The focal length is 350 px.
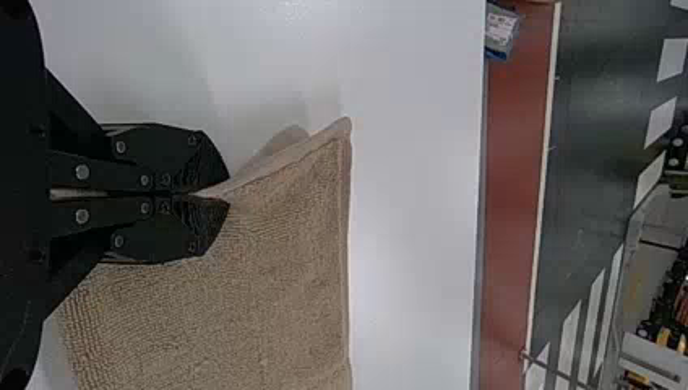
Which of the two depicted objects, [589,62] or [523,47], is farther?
[589,62]

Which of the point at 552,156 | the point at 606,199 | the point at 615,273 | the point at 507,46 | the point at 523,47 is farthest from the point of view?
the point at 615,273

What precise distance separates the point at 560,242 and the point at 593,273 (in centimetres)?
149.0

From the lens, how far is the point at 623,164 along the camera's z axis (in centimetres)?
431.3

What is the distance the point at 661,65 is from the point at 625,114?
1557 mm

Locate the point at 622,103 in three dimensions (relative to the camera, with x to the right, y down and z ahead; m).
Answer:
(3.040, -0.988, 3.802)

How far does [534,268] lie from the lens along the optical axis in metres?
2.880

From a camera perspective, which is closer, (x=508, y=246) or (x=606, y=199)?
(x=508, y=246)

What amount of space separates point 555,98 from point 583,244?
196.8cm

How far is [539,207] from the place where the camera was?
272.0 centimetres

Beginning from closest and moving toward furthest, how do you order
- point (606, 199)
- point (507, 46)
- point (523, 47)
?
point (507, 46)
point (523, 47)
point (606, 199)

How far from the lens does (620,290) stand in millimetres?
5246

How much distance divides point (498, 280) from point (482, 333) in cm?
39.8

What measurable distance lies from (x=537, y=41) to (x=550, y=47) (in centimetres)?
21.9

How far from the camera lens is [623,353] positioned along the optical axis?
5980 millimetres

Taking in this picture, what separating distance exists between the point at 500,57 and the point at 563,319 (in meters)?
3.194

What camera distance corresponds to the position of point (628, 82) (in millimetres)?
3811

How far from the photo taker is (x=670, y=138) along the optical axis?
6.193 metres

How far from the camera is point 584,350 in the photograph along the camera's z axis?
4458 millimetres

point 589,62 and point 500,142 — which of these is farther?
point 589,62

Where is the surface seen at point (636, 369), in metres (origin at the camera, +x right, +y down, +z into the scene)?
(4.928, 2.964, 5.866)

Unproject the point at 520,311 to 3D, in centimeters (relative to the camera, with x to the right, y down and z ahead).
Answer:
(144.5, 96.6, 286.8)

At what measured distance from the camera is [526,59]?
7.154 ft
